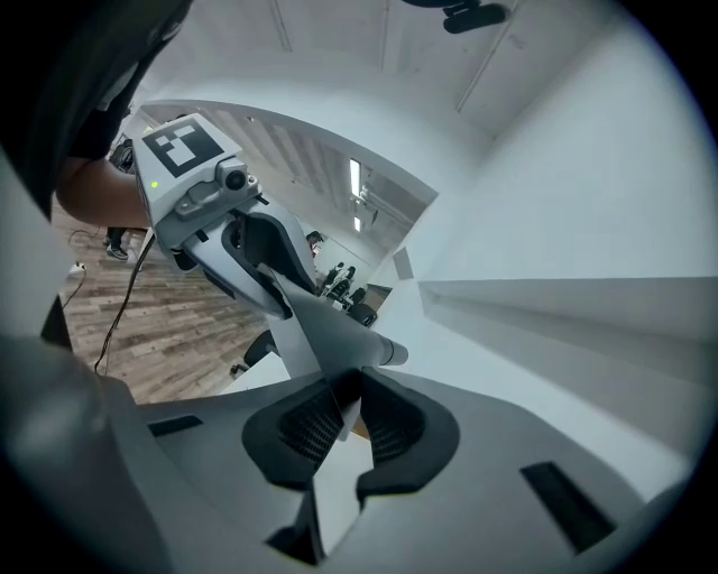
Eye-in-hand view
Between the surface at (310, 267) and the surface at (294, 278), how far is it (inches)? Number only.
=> 0.7
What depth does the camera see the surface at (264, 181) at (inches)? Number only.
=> 208.1
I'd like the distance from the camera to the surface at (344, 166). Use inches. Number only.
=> 149.9
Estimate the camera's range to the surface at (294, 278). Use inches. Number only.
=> 5.9
